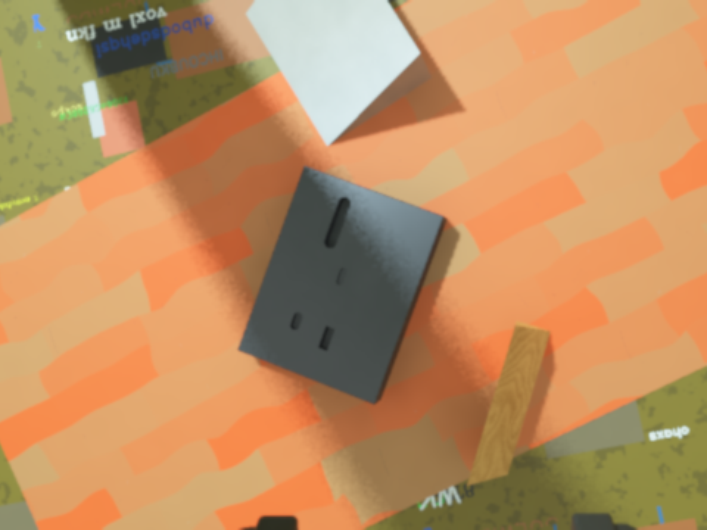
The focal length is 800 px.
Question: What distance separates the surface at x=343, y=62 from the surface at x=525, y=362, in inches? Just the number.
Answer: 8.6

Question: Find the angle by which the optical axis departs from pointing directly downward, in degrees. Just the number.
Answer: 13

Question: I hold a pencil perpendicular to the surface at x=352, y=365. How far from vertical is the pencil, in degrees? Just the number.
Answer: 0

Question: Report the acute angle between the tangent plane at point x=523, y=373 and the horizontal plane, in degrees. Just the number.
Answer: 68

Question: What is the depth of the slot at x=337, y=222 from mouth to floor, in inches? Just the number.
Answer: 0.4

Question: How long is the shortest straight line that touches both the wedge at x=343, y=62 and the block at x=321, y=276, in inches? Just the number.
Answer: 0.7

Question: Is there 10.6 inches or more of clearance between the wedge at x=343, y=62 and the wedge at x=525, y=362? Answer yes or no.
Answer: No.

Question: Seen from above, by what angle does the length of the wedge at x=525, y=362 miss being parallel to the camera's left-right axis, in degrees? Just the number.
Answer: 73

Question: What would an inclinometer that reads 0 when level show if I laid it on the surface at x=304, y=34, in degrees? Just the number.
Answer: 35

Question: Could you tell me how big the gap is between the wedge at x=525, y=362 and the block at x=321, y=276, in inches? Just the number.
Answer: 2.5

